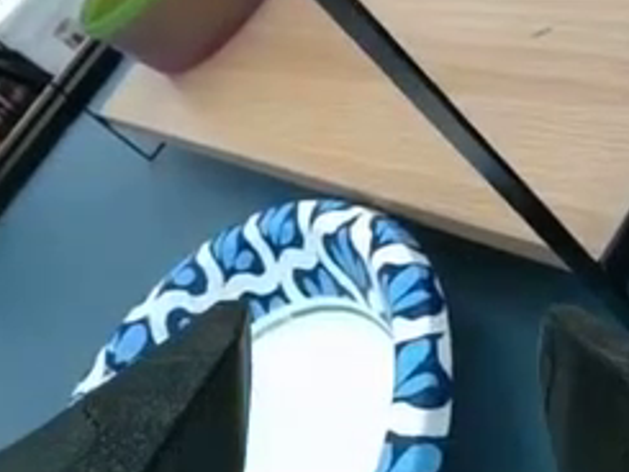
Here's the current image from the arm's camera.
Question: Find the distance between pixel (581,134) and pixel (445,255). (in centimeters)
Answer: Approx. 9.2 centimeters

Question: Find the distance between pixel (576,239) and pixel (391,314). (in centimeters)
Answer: Approx. 5.6 centimeters

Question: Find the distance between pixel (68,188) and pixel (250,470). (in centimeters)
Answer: Approx. 40.1 centimeters

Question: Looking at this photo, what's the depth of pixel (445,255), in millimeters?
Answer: Approx. 305 millimeters

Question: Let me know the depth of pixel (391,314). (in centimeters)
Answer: Approx. 23.2 centimeters

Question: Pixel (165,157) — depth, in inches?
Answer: Approx. 21.4 inches

